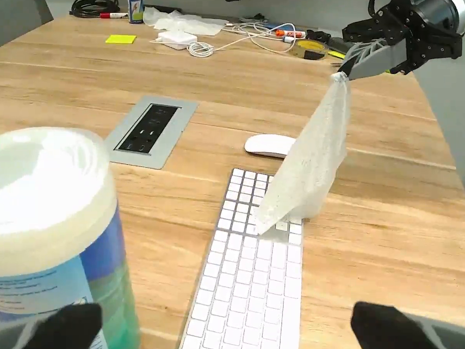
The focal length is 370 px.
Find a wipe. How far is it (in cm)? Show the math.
Pixel: (300, 186)
Edge pixels: (291, 147), (335, 174)
Size in the image = sqrt((335 - 291)^2 + (174 - 147)^2) = 52 px
Physical size ≈ 6.1 cm
Distance from the camera = focal length * physical size / size in the image = 370 * 6.1 / 52 = 43.4 cm
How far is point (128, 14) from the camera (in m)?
1.203
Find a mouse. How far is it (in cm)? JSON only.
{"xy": [272, 146], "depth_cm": 63.2}
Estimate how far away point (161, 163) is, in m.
0.592
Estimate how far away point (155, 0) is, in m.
1.335
